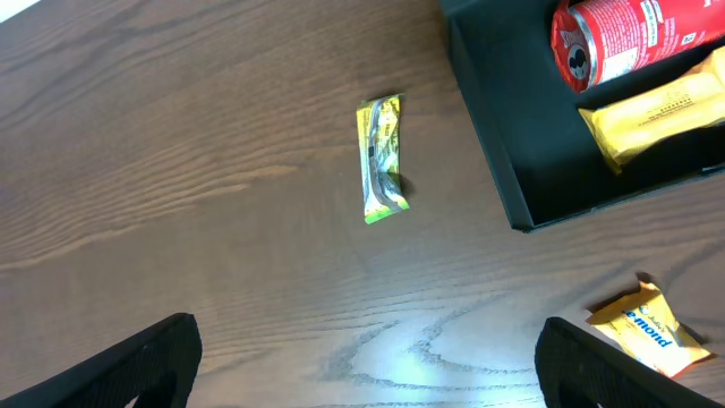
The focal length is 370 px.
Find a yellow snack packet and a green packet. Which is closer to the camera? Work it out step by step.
Yellow snack packet: at (636, 321), depth ~ 29.6 cm
Green packet: at (378, 112), depth ~ 34.8 cm
Compare the depths: 29.6 < 34.8
Closer to the camera: yellow snack packet
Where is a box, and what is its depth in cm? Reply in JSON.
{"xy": [557, 183], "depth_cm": 33.4}
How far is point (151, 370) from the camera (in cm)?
7.6
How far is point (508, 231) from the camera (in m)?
0.35
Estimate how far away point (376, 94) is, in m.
0.38
